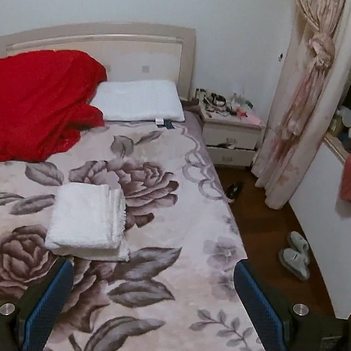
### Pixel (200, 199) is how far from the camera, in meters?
1.094m

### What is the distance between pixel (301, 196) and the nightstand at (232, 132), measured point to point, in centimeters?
78.7cm

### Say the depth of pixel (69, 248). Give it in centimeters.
73.4cm

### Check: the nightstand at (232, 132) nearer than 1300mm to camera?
no

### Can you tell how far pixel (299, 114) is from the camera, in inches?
54.2in

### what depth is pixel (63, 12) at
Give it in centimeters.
118.1cm

